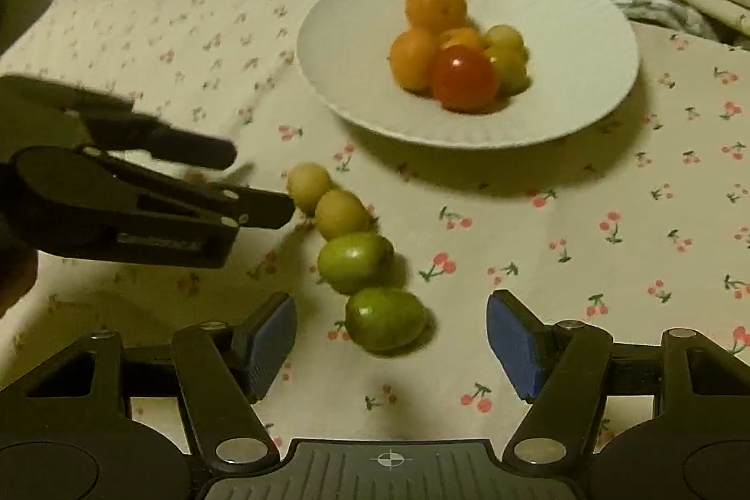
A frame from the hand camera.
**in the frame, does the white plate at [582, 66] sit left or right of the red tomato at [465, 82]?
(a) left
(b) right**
b

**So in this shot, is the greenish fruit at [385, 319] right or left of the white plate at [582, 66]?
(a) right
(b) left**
b

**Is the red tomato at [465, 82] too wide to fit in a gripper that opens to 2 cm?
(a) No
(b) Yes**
b

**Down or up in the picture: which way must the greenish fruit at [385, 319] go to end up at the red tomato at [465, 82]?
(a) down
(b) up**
b

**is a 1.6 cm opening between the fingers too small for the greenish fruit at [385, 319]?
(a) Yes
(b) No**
a

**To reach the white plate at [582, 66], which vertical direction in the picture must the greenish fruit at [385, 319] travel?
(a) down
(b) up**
b

